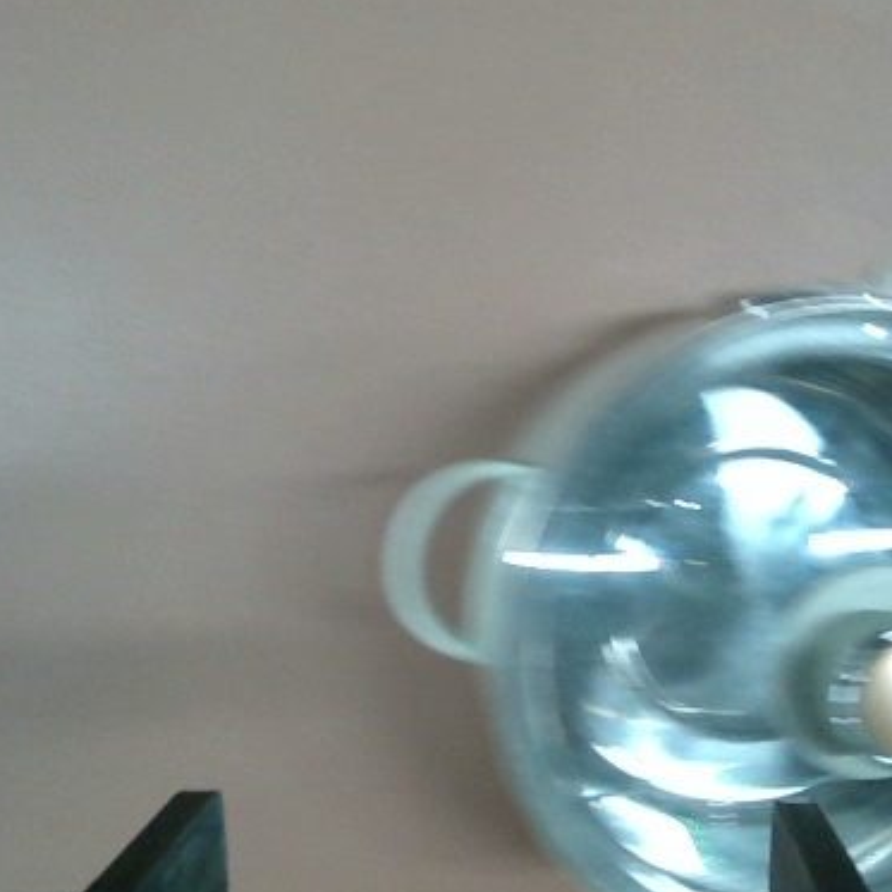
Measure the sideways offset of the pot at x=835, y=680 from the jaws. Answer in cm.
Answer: 9.0 centimetres to the right
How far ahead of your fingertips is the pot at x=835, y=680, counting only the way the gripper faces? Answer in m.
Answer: 0.104 metres
